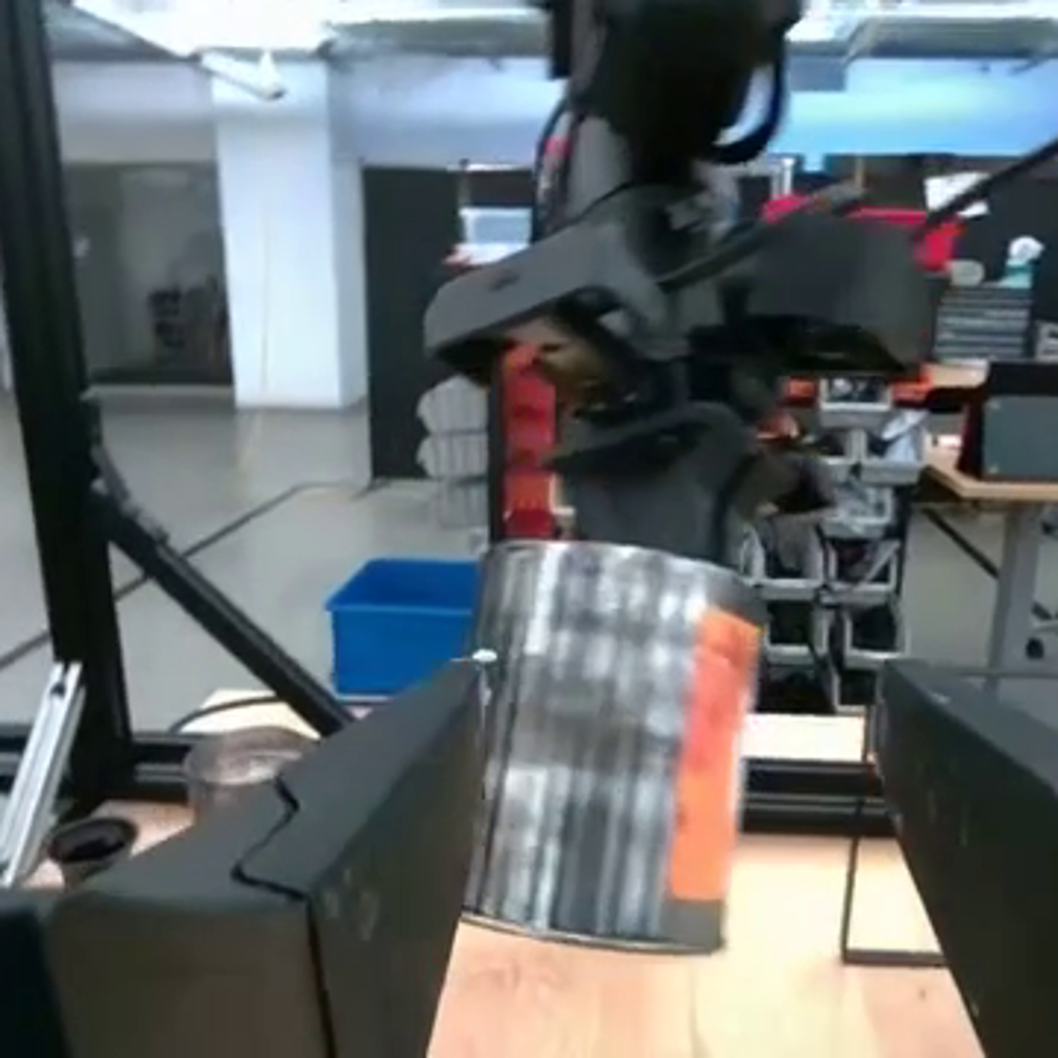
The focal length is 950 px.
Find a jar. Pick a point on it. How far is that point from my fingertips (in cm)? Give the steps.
Where the fingertips would meet: at (676, 698), depth ≈ 10.9 cm
Jar: at (612, 745), depth ≈ 20.7 cm
Forward = object depth − fingertip depth = 20.7 − 10.9 = 9.8 cm
Right of the fingertips ≈ -0.4 cm
Down from the fingertips ≈ 2.7 cm
Total distance = √(forward² + right² + down²) = √(9.8² + (-0.4)² + 2.7²) = 10.2 cm
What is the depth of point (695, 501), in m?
0.280
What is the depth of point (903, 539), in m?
2.272
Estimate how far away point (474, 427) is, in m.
2.812
